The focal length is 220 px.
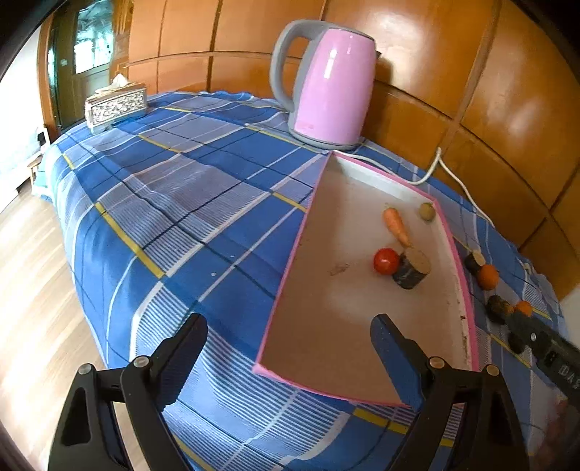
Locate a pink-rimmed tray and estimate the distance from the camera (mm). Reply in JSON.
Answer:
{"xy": [326, 348], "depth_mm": 147}

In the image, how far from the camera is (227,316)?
0.494ft

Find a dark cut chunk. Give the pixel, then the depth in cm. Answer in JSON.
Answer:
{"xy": [411, 268], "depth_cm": 18.0}

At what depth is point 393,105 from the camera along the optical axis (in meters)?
0.40

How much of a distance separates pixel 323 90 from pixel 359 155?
0.442 ft

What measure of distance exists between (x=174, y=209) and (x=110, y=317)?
128mm

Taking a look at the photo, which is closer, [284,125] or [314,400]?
[314,400]

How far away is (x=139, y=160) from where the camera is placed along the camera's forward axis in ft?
0.88

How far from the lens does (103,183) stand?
0.22 meters

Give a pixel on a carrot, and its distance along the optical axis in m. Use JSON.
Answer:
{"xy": [397, 226], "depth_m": 0.237}

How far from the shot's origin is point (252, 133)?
37.0 cm

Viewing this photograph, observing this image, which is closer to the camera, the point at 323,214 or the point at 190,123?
the point at 323,214

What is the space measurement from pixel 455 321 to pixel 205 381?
23.6 centimetres

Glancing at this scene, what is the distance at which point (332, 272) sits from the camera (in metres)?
0.19

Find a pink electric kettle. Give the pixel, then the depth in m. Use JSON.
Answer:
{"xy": [326, 87], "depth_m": 0.290}

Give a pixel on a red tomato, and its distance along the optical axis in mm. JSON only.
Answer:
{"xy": [386, 261], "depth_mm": 187}

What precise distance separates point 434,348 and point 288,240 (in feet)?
0.58

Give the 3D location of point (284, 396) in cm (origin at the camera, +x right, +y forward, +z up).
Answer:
(-0.2, 12.6, -9.6)

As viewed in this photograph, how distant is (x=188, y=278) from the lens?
162 mm

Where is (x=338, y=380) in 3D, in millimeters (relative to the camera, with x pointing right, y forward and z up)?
(35, 133, -89)

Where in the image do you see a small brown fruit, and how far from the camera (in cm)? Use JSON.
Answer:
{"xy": [428, 211], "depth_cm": 27.9}

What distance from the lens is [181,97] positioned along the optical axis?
0.54 metres

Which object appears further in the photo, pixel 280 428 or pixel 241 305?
pixel 241 305
